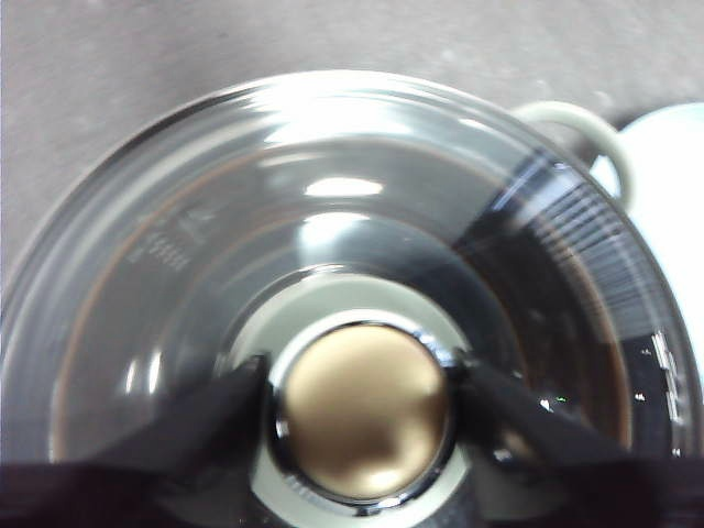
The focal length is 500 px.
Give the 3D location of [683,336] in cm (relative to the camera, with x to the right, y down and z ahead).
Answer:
(9.9, 2.2, 15.3)

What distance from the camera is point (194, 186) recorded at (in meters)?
0.15

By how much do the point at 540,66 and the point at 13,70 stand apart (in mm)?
361

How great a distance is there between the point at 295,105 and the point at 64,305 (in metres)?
0.09

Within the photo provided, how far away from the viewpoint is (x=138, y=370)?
0.16 m

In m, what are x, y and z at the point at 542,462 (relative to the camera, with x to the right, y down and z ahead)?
(0.030, 0.032, 0.082)

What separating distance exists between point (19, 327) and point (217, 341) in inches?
2.19

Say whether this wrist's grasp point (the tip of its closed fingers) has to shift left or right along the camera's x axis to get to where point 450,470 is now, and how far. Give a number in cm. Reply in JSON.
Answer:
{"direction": "right", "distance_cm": 2.1}

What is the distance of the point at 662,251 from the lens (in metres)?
0.34

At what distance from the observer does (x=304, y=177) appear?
161mm

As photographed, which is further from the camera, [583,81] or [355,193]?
[583,81]

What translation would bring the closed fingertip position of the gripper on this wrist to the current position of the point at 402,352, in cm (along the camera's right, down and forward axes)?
(0.9, -0.8, -2.3)

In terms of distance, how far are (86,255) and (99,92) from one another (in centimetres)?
23.1

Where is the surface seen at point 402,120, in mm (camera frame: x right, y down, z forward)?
(13, -46, 158)

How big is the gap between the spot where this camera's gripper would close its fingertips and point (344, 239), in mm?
50

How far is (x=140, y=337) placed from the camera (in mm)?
158

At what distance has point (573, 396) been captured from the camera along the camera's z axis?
0.16m

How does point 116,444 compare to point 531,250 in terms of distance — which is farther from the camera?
point 531,250

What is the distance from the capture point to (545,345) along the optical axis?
0.539 feet

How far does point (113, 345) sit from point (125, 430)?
26 mm

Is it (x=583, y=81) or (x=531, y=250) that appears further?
(x=583, y=81)

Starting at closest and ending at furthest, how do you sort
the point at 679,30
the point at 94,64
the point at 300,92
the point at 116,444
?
the point at 116,444
the point at 300,92
the point at 94,64
the point at 679,30

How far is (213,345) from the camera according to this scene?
0.17 metres

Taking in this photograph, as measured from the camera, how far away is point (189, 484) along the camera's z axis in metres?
0.09

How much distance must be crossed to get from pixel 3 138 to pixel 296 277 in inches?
10.65

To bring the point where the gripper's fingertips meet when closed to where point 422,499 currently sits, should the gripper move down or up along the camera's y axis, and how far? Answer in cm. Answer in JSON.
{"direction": "down", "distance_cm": 2.6}

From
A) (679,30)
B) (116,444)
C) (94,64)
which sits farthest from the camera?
(679,30)
